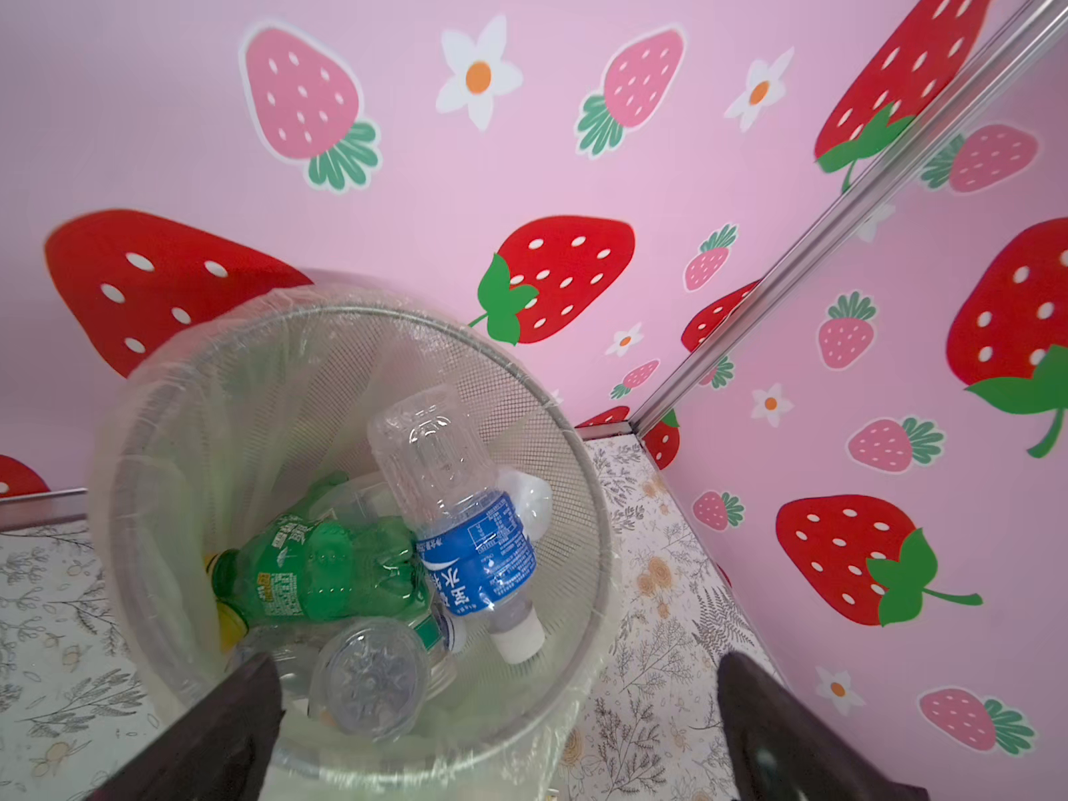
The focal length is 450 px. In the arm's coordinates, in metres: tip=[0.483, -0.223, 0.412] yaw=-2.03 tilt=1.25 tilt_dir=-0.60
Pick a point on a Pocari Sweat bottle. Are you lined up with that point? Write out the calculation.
Pocari Sweat bottle: pixel (461, 557)
Where the gripper would land if lowered vertically: (382, 768)
Gap right in the picture ≈ 0.031 m
Gap up in the picture ≈ 0.091 m
Picture right, in the arm's axes = (cos(yaw), sin(yaw)) = (cos(-2.03), sin(-2.03)) = (-0.443, -0.896)
Picture up, in the arm's axes = (-sin(yaw), cos(yaw)) = (0.896, -0.443)
Move = gap right * picture right + gap up * picture up = 0.031 * (-0.443, -0.896) + 0.091 * (0.896, -0.443) = (0.068, -0.068) m
Goal = tip + move = (0.483, -0.223) + (0.068, -0.068) = (0.551, -0.291) m
Distance to move = sqrt(0.068^2 + (-0.068)^2) = 0.096 m
Lined up (within 0.02 m)? 0.096 >= 0.02, so no
